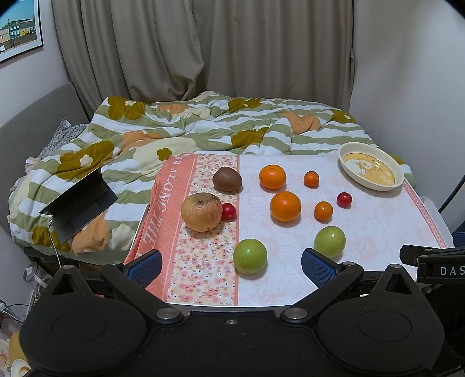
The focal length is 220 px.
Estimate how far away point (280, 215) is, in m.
0.38
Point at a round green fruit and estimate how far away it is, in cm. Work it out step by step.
Location: (249, 255)
Opposite edges: (232, 256), (267, 256)
Apparent size = 267 - 232 = 35 px
Physical size ≈ 5.0 cm
Distance = focal length * physical size / apparent size = 220 * 5.0 / 35 = 31.4 cm
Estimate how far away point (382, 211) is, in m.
0.40
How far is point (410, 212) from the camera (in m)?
0.39
